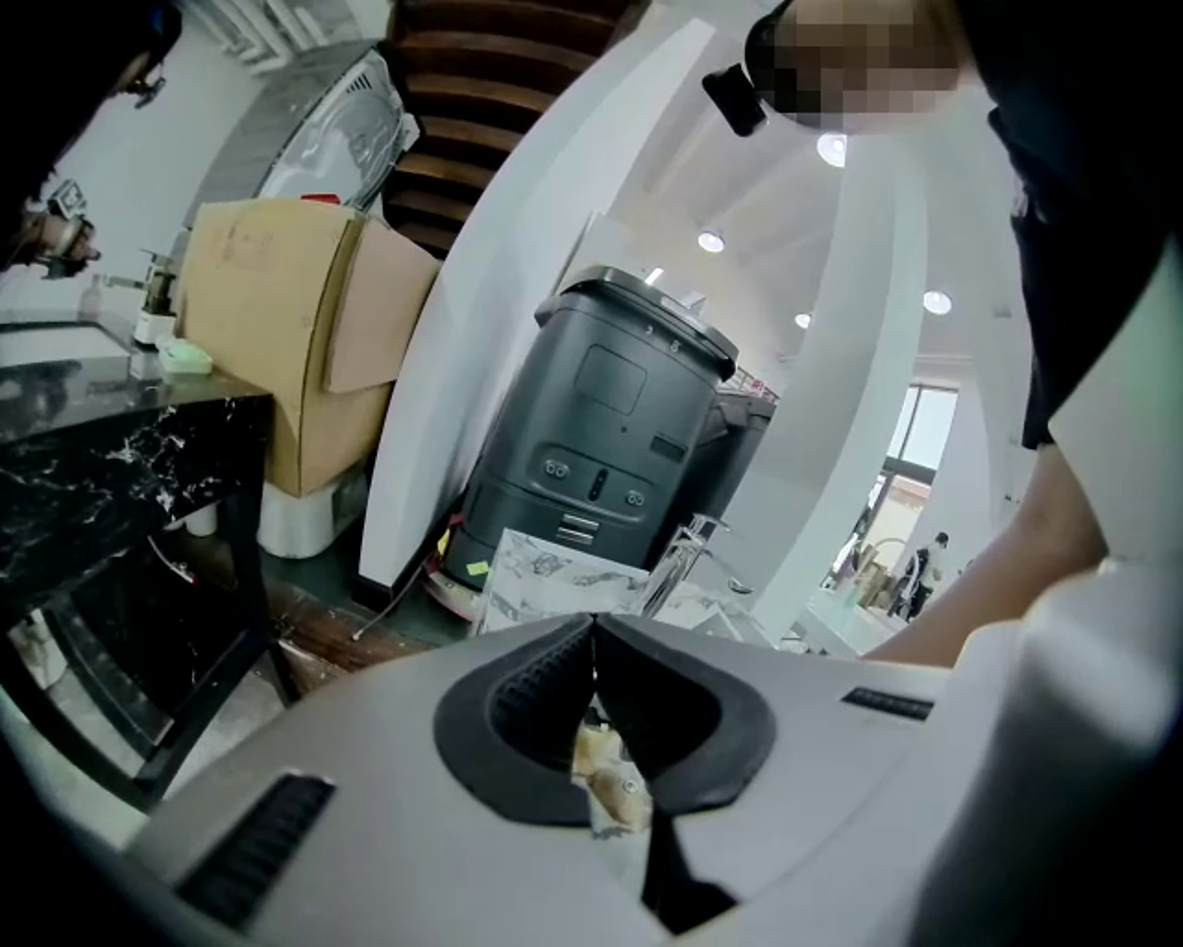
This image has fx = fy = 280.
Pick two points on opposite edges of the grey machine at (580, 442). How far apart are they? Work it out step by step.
Physical size ≈ 51.6 cm
Opposite edges: (503, 410), (678, 483)
Apparent size = √((678 − 503)² + (483 − 410)²) = 190 px
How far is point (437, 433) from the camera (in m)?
0.616
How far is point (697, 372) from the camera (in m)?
0.695
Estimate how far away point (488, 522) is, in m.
0.695
